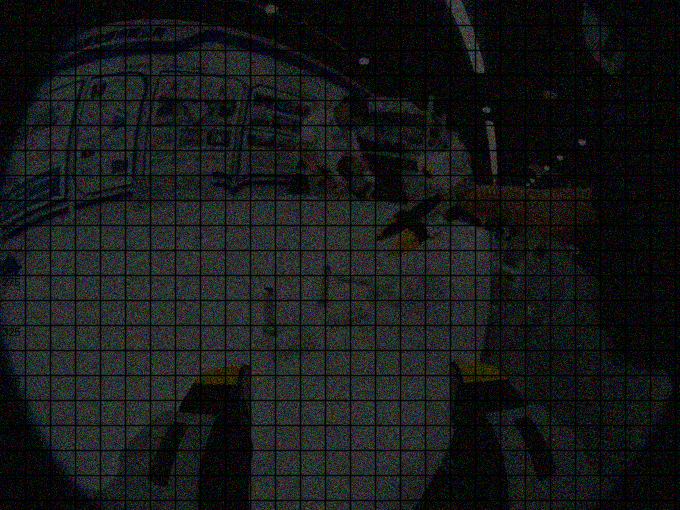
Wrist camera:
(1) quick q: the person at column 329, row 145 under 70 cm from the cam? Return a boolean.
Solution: False
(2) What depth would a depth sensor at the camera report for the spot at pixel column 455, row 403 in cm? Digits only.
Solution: 8
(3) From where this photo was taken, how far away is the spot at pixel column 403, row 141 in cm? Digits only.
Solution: 226
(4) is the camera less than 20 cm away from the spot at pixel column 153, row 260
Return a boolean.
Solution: False
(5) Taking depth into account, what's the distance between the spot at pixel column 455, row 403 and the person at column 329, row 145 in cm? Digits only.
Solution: 165
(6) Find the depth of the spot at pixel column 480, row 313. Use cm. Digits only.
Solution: 34
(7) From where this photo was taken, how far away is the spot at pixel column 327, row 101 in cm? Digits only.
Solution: 249
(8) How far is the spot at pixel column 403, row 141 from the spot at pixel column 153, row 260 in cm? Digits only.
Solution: 258
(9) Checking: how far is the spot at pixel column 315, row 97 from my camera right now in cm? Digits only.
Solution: 232
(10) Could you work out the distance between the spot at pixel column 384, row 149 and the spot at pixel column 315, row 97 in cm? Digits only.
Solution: 118
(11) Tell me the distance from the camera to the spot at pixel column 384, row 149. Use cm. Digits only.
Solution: 230
